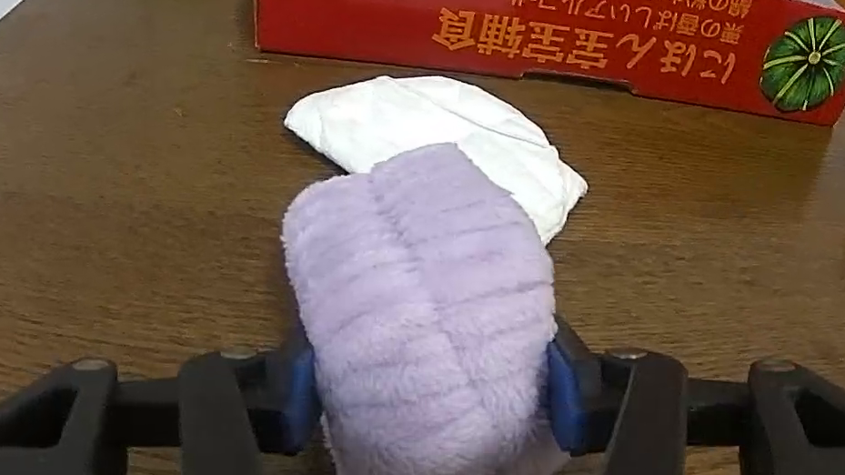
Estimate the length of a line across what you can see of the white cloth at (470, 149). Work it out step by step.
Physical size ≈ 11.3 cm
Edge pixels: (313, 93), (585, 191)
Size in pixels = √((585 - 313)² + (191 - 93)²) = 289 px
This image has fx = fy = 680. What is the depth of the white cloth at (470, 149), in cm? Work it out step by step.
Distance from the camera = focal length · physical size / size in pixels = 680 · 11.3 / 289 = 26.6 cm
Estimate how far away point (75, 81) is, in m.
0.29
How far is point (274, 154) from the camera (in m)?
0.26
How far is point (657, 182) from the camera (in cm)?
27.3
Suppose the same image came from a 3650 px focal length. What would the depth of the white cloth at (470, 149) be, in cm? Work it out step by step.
Distance from the camera = focal length · physical size / size in pixels = 3650 · 11.3 / 289 = 142.7 cm
